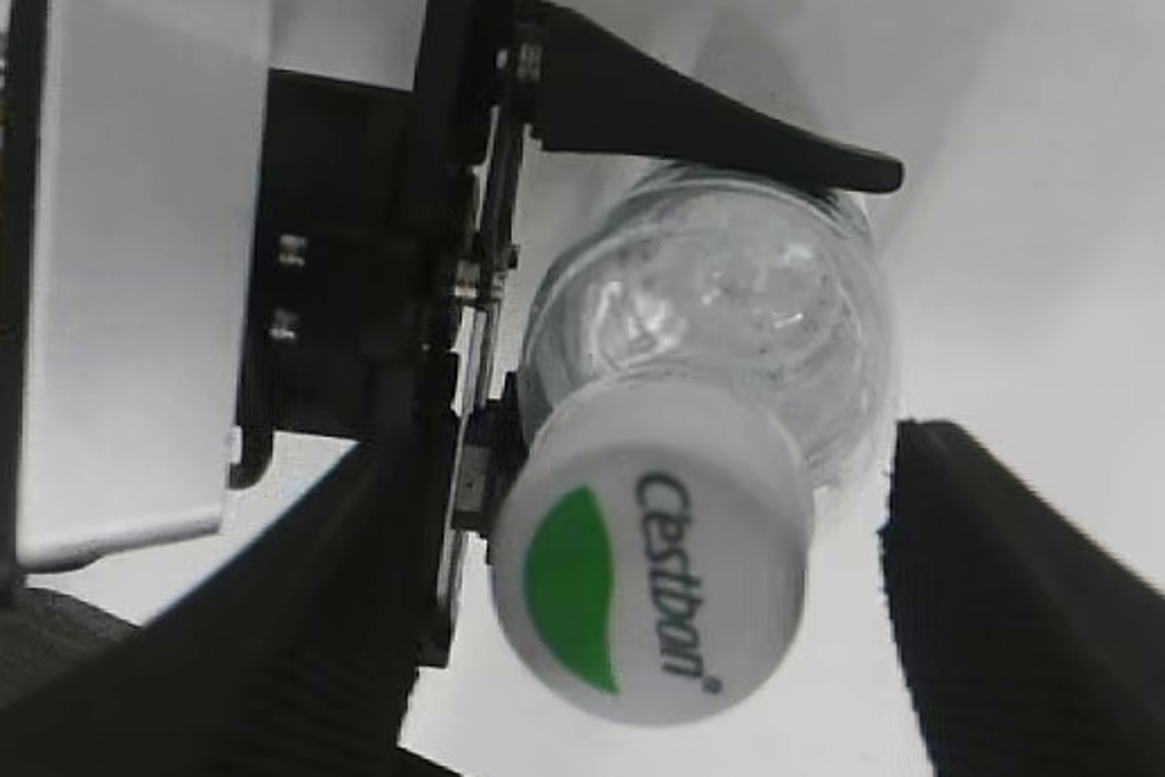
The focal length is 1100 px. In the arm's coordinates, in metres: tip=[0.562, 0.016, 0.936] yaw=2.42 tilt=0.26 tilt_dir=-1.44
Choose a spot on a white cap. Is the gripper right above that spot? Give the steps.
White cap: at (652, 532)
Going straight down, the gripper lands at: (660, 508)
Offset right in the picture ≈ 0.003 m
Offset up in the picture ≈ 0.006 m (as if seen from straight overhead; perspective puts the point's pixel below the landing spot)
Picture right, in the arm's axes = (cos(yaw), sin(yaw)) = (cos(2.42), sin(2.42)) = (-0.751, 0.661)
Picture up, in the arm's axes = (-sin(yaw), cos(yaw)) = (-0.661, -0.751)
Move = offset right × picture right + offset up × picture up = 0.003 × (-0.751, 0.661) + 0.006 × (-0.661, -0.751) = (-0.006, -0.003) m
Target = tip + move = (0.562, 0.016) + (-0.006, -0.003) = (0.556, 0.013) m
Distance to move = √((-0.006)² + (-0.003)²) = 0.007 m
Lined up (within 0.02 m)? 0.007 < 0.02, so yes
